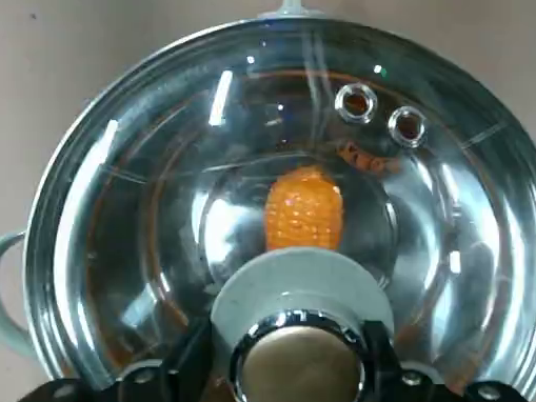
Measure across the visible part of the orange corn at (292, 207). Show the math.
Physical size ≈ 4.1 cm
Endpoints: (264, 207), (343, 207)
Size in pixels = 343 − 264 = 79 px
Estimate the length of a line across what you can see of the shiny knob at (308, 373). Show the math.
Physical size ≈ 4.2 cm
Endpoints: (232, 373), (364, 373)
Size in pixels = 364 − 232 = 132 px
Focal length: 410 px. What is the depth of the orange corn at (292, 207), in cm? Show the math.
Distance from the camera = focal length × physical size / size in pixels = 410 × 4.1 / 79 = 21.3 cm
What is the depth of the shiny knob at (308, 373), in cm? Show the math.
Distance from the camera = focal length × physical size / size in pixels = 410 × 4.2 / 132 = 13.0 cm
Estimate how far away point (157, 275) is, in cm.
21.3
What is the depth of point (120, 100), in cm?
17.1
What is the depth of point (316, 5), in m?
0.280
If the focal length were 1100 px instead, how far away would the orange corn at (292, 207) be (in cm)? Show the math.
Distance from the camera = focal length × physical size / size in pixels = 1100 × 4.1 / 79 = 57.1 cm
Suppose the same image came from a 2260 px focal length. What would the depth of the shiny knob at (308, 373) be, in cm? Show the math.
Distance from the camera = focal length × physical size / size in pixels = 2260 × 4.2 / 132 = 71.9 cm
